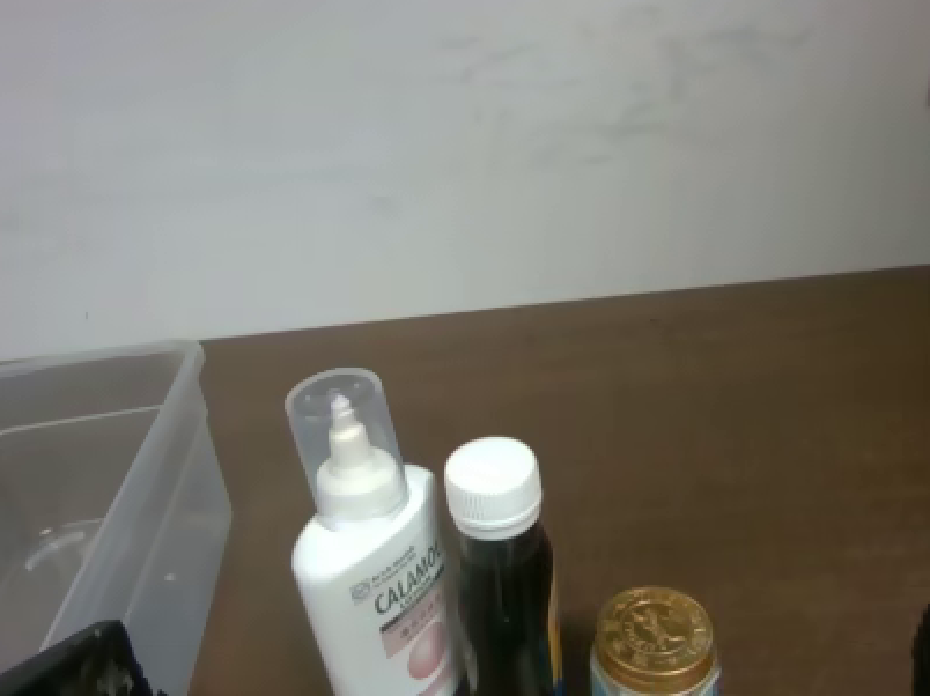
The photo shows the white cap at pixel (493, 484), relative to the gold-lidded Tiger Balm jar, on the left.
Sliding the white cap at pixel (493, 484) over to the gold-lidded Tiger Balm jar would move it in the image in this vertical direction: down.
